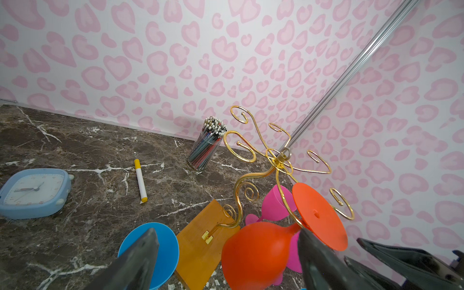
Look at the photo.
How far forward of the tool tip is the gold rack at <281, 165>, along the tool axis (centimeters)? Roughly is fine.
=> Roughly 17 centimeters.
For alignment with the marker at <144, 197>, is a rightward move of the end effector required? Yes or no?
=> No.
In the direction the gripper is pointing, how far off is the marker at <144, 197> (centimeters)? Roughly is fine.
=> Something like 28 centimeters.
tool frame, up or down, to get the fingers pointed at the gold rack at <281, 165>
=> For pointing at the gold rack at <281, 165>, the required vertical shift in the gripper frame is down.
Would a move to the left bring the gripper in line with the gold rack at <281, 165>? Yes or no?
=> No.
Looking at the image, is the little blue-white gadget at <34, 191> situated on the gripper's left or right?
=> I'd say left.
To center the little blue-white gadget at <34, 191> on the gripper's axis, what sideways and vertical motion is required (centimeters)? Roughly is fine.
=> It's 38 centimeters to the left and 14 centimeters down.
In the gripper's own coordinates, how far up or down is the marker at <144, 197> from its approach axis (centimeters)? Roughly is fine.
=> The up/down move of the end effector in its own frame that lines it up with the marker at <144, 197> is 23 centimeters down.
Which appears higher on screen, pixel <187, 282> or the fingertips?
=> In the shot, the fingertips appear higher than pixel <187, 282>.
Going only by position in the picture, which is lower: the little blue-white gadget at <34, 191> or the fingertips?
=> In the picture, the fingertips appear lower than the little blue-white gadget at <34, 191>.
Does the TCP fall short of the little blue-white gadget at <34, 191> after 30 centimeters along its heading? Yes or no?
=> No.
